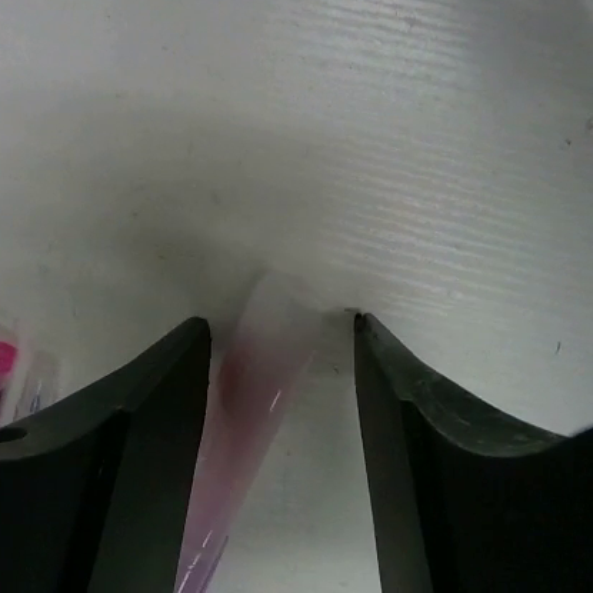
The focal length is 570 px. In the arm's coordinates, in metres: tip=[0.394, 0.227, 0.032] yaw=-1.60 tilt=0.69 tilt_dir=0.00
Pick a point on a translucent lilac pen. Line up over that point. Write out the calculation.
Translucent lilac pen: at (257, 395)
Spot straight below the gripper: (282, 324)
Error right in the picture ≈ -0.006 m
Error up in the picture ≈ -0.021 m
Picture right, in the arm's axes = (cos(yaw), sin(yaw)) = (cos(-1.60), sin(-1.60)) = (-0.029, -1.000)
Picture up, in the arm's axes = (-sin(yaw), cos(yaw)) = (1.000, -0.029)
Move = error right × picture right + error up × picture up = -0.006 × (-0.029, -1.000) + (-0.021) × (1.000, -0.029) = (-0.021, 0.007) m
Goal = tip + move = (0.394, 0.227) + (-0.021, 0.007) = (0.373, 0.234) m
Length of the move = √((-0.021)² + 0.007²) = 0.022 m
Lined up before the move (within 0.02 m)? 0.022 ≥ 0.02, so no
